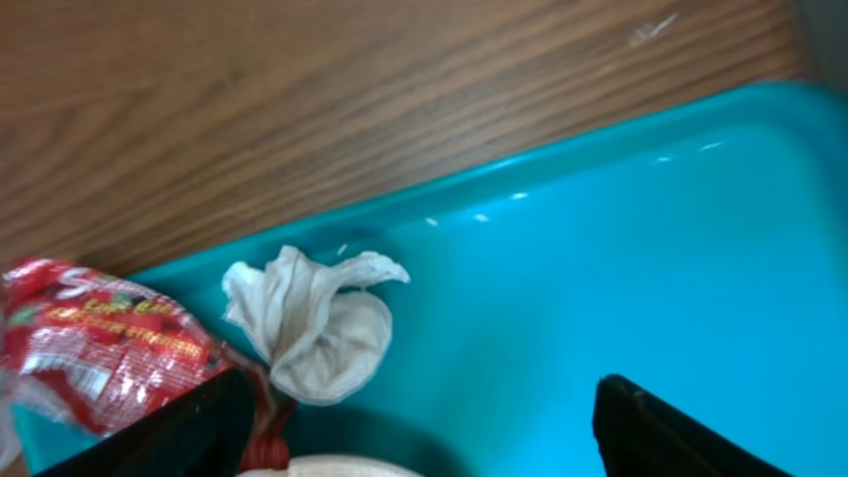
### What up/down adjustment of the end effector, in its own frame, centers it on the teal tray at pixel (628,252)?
Down 27mm.

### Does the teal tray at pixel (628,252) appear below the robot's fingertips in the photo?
No.

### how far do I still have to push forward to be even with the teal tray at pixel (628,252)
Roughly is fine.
Roughly 117mm.

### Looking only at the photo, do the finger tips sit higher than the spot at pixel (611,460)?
Yes.

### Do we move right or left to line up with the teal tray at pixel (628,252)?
Right.

